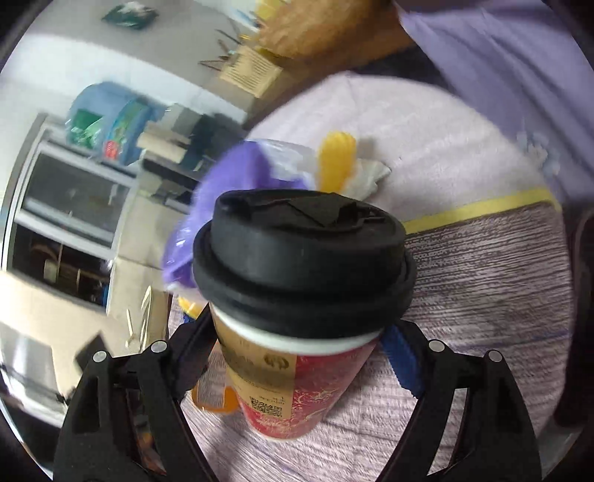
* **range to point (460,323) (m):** 0.117
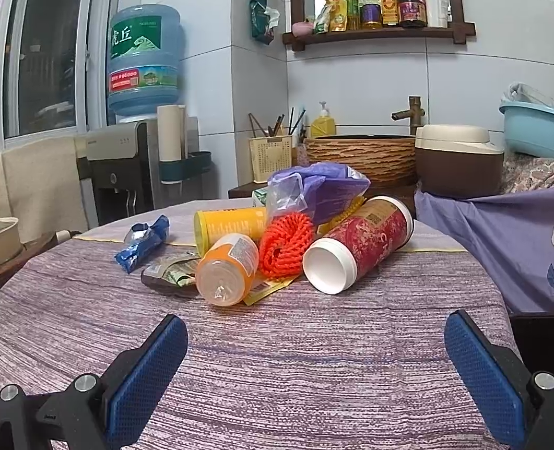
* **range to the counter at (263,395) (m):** 0.225
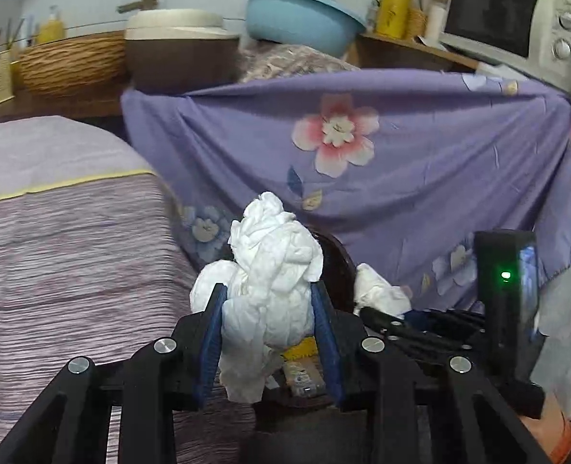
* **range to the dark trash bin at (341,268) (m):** 0.488
